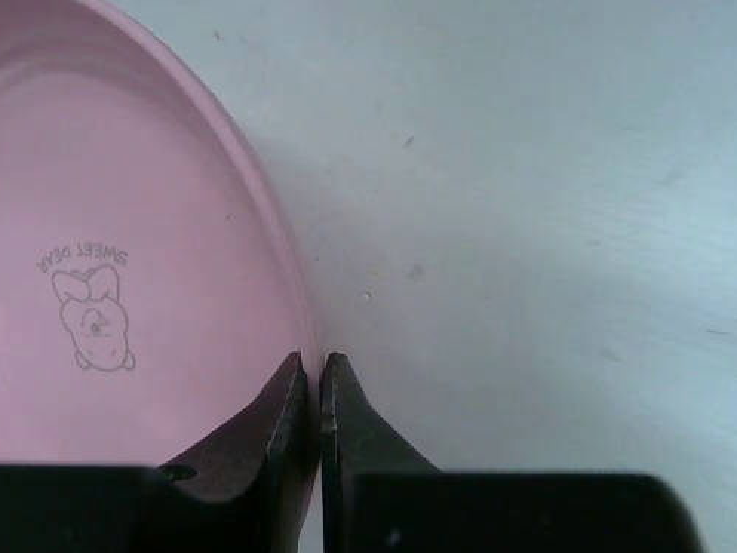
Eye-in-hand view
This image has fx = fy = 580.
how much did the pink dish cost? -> i can't tell the price of the pink dish from a photo.
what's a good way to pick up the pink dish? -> grip it by the rim and keep it level
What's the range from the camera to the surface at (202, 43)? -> 244 mm
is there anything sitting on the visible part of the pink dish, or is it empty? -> it looks empty
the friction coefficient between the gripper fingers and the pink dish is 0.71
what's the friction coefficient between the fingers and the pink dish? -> 0.71
